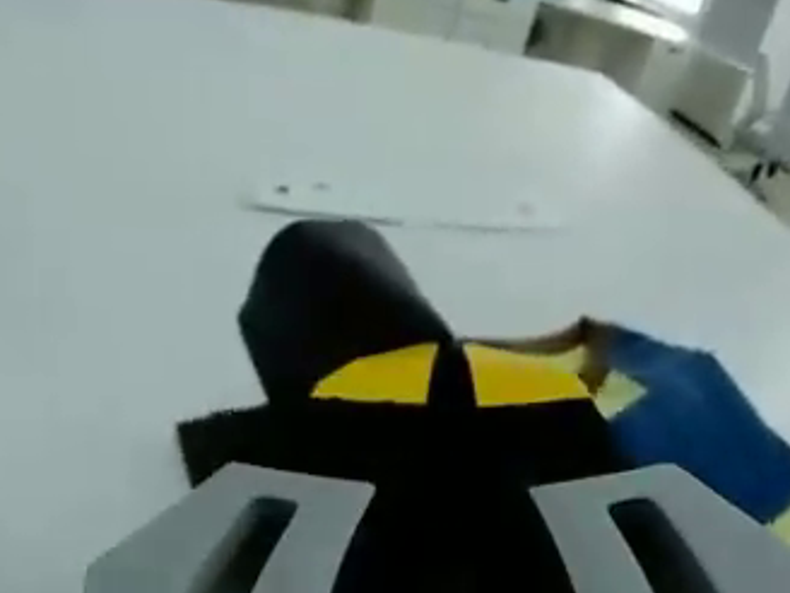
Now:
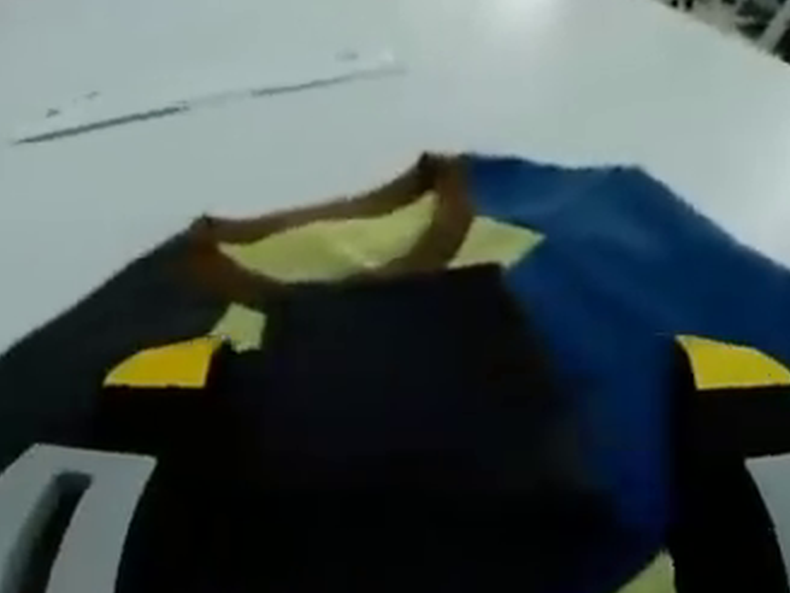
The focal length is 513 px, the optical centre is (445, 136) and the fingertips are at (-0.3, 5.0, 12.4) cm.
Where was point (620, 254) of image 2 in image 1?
[692, 411]
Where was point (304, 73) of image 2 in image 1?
[491, 217]
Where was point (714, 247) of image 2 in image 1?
[746, 420]
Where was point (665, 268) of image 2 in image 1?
[713, 427]
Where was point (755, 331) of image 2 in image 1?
[755, 476]
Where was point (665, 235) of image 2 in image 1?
[719, 405]
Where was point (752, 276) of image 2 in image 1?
[764, 443]
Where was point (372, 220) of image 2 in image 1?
[541, 358]
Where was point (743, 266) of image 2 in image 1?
[760, 436]
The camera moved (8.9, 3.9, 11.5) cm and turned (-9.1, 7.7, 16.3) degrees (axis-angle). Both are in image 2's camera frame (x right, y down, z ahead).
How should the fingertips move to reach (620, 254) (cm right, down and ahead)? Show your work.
Same point in image 1: (692, 411)
Lens distortion: too large to triangulate
Depth by eye: about 21.4 cm
Right of the camera: about 7.8 cm
Down from the camera: about 5.2 cm
Offset = (right, down, depth) - fingertips = (7.8, 5.2, 21.4) - (-0.3, 5.0, 12.4) = (8.1, 0.2, 9.0) cm
Between the fingers? no
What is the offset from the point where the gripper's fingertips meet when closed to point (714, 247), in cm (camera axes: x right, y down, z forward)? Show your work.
Same point in image 1: (746, 420)
Lens distortion: too large to triangulate
Depth by eye: about 21.5 cm
Right of the camera: about 12.7 cm
Down from the camera: about 5.2 cm
Offset = (right, down, depth) - fingertips = (12.7, 5.2, 21.5) - (-0.3, 5.0, 12.4) = (13.0, 0.2, 9.1) cm
Between the fingers? no
